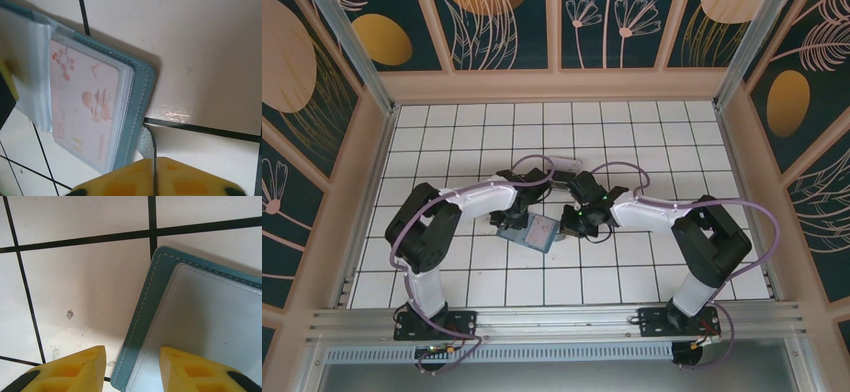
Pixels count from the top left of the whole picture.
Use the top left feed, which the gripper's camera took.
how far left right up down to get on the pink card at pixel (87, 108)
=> Left 1.7 in / up 0.2 in.
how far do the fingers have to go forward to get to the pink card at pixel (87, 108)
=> About 1.8 in.
